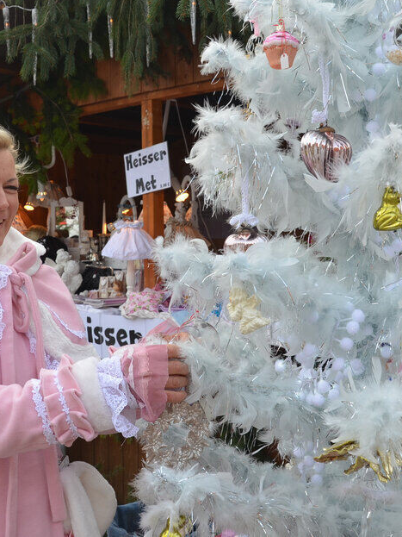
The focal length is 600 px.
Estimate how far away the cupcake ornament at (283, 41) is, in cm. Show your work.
Opposite edges: (281, 19), (281, 69)
True span ≈ 10.6 cm
Apparent span = 69 - 19 = 50 px
Distance from the camera = focal length * true span / apparent span = 600 * 10.6 / 50 = 127.2 cm
